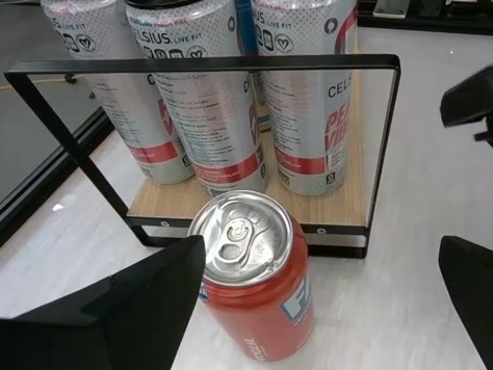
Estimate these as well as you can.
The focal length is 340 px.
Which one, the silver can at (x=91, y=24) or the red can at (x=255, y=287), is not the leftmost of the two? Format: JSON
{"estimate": "the red can"}
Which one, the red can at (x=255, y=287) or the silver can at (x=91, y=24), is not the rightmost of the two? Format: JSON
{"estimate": "the silver can"}
